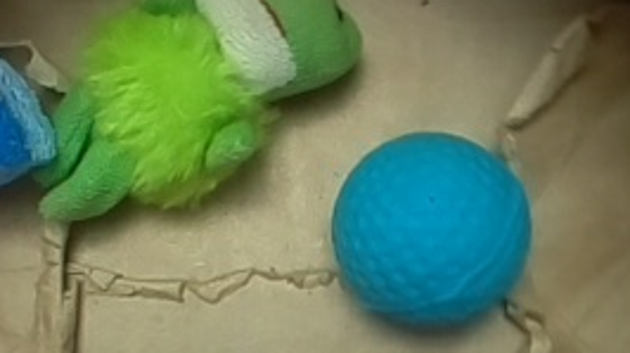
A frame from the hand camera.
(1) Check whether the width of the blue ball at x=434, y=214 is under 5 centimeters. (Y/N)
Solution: Y.
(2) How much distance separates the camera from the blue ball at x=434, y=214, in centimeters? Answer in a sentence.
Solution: Looking through the camera, the blue ball at x=434, y=214 is about 15.0 centimeters away.
